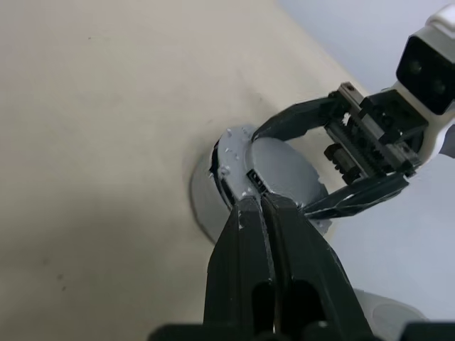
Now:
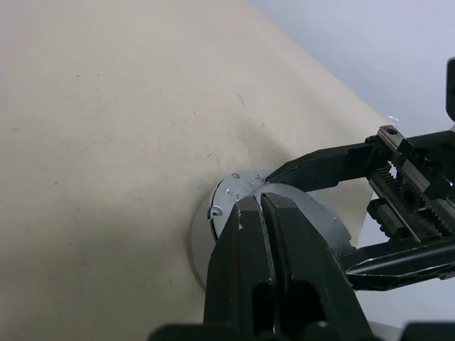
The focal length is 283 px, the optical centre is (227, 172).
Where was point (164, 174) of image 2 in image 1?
[164, 136]
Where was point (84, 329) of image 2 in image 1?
[92, 256]
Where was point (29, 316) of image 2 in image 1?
[47, 241]
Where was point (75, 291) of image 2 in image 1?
[85, 226]
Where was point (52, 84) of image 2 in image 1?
[63, 47]
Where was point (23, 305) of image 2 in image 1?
[42, 231]
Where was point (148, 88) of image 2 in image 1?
[151, 57]
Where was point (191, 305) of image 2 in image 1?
[185, 247]
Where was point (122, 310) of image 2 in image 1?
[125, 245]
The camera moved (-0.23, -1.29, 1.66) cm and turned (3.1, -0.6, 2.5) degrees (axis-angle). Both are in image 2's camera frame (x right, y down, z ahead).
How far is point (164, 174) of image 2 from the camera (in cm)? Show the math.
In image 1: (164, 136)
Lens distortion: small
With the camera's turn undone = (164, 136) rotated by (-3.1, 0.6, -2.5) degrees = (166, 154)
Disparity in y = 154 − 174 = -20 px
Pixels from centre = 154 − 172 = -18 px
Depth = (focal length × move down − pixels from centre × move ahead) / disparity = (283 × (-1.29) − (-18) × 1.66) / (-20) = (-365.07 − (-29.88)) / (-20) = -335.19 / (-20) = 16.8 cm
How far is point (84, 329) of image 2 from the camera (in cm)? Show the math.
In image 1: (92, 256)
Lens distortion: small
With the camera's turn undone = (92, 256) rotated by (-3.1, 0.6, -2.5) degrees = (97, 278)
Disparity in y = 278 − 329 = -51 px
Pixels from centre = 278 − 172 = 106 px
Depth = (focal length × move down − pixels from centre × move ahead) / disparity = (283 × (-1.29) − 106 × 1.66) / (-51) = (-365.07 − 175.96) / (-51) = -541.03 / (-51) = 10.6 cm
